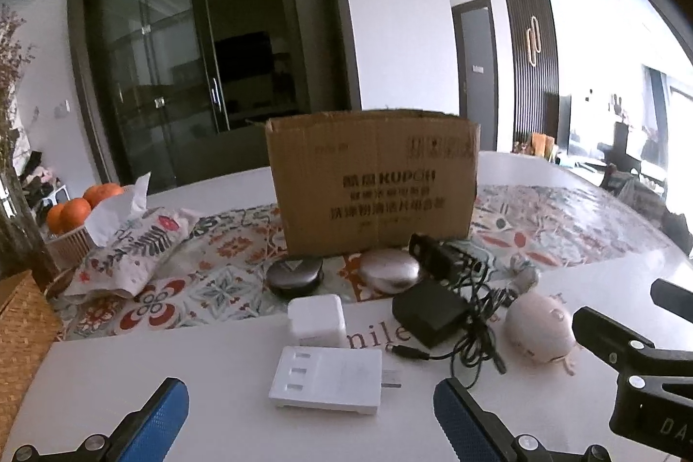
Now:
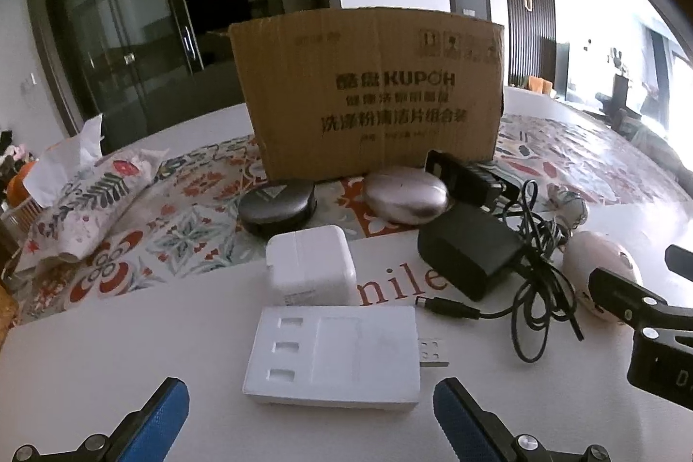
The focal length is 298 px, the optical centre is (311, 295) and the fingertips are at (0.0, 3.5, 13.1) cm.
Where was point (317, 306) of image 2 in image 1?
[320, 347]
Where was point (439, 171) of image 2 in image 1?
[418, 250]
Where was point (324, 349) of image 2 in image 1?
[322, 373]
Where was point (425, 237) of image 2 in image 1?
[397, 303]
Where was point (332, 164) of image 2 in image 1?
[338, 242]
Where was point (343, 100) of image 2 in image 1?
[347, 196]
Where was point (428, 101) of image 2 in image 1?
[413, 194]
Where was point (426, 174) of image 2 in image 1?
[406, 255]
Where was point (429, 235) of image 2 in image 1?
[399, 303]
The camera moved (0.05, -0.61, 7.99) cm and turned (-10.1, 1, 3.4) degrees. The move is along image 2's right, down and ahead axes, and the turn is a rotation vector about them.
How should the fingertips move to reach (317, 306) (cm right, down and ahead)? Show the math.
Match in image 1: (320, 347)
Lens distortion: small
With the camera's turn undone = (320, 347) rotated by (10.1, -1, -3.4) degrees = (316, 294)
Shift in y = 294 - 306 = -12 px
Pixels from centre = 294 - 295 = -1 px
Depth = (focal length * move down - pixels from centre * move ahead) / shift = (298 * (-0.61) - (-1) * 7.99) / (-12) = (-181.78 - (-7.99)) / (-12) = -173.79 / (-12) = 14.5 cm
Right of the camera = (x - centre x) * depth / focal length = (317 - 311) * 14.5 / 298 = 0.3 cm
Down from the camera = (y - centre y) * depth / focal length = (306 - 295) * 14.5 / 298 = 0.5 cm
Offset = (right, down, depth) - fingertips = (0.3, 0.5, 14.5) - (0.0, 3.5, 13.1) = (0.3, -3.0, 1.4) cm
Between the fingers? no
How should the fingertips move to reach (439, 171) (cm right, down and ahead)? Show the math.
Match in image 1: (418, 250)
Lens distortion: too large to triangulate
Depth by eye: about 21.2 cm
Right of the camera: about 10.5 cm
Down from the camera: about -10.2 cm
Offset = (right, down, depth) - fingertips = (10.5, -10.2, 21.2) - (0.0, 3.5, 13.1) = (10.5, -13.7, 8.1) cm
Between the fingers? no
